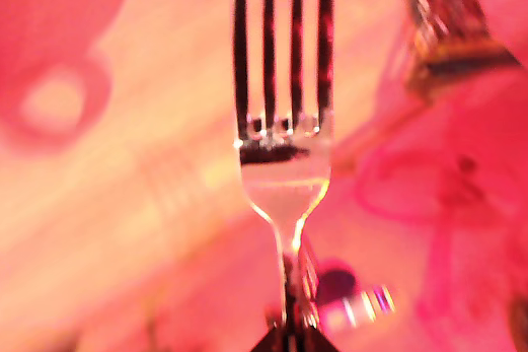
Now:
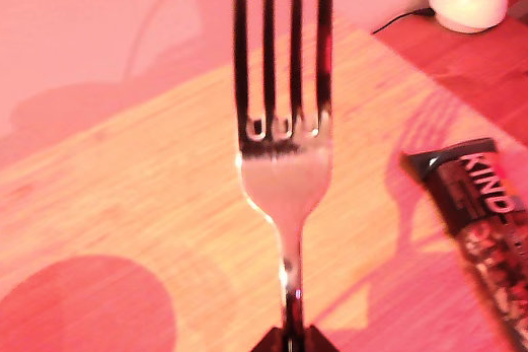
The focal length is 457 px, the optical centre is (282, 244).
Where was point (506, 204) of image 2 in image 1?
out of view
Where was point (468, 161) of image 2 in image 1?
out of view
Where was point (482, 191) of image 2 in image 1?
out of view
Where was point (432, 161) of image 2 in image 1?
out of view
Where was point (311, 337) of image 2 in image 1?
on the gripper
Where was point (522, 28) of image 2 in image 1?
out of view
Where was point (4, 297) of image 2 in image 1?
out of view
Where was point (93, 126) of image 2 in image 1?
out of view
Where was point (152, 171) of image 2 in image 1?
out of view
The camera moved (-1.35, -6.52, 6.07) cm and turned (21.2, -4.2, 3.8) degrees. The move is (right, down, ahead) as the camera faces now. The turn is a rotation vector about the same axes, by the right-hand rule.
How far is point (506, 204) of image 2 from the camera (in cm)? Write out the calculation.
Match in image 1: out of view, so can't triangulate
Estimated depth ≈ 21.7 cm
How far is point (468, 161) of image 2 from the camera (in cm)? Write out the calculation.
Match in image 1: out of view, so can't triangulate
Estimated depth ≈ 23.1 cm
